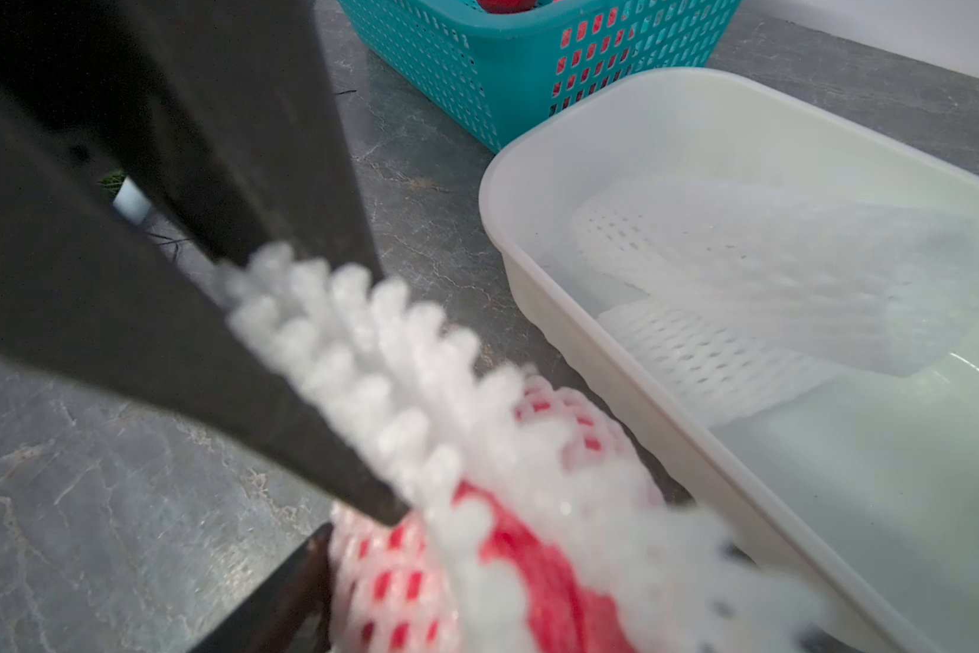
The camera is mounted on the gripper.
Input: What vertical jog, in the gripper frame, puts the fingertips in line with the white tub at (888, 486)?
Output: 39mm down
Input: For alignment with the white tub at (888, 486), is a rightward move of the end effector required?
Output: yes
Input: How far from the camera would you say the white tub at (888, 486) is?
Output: 160mm
